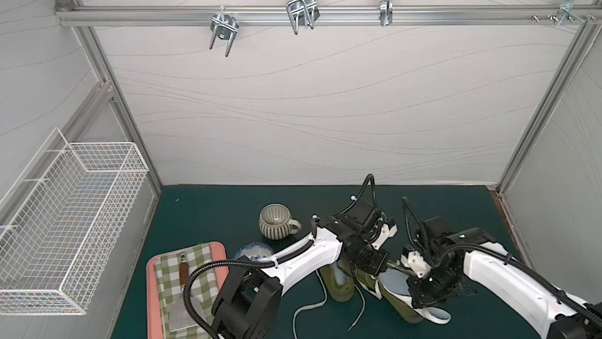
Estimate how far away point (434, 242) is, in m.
0.700
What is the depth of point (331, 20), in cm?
81.4
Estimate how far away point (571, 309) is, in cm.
47.6
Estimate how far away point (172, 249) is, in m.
1.047
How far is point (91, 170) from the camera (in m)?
0.824
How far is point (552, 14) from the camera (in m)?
0.803
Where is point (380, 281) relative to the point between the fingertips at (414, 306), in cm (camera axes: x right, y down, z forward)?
-7.3, -4.9, 4.9
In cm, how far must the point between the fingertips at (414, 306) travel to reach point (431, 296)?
10.5
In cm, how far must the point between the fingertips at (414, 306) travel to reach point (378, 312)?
11.0
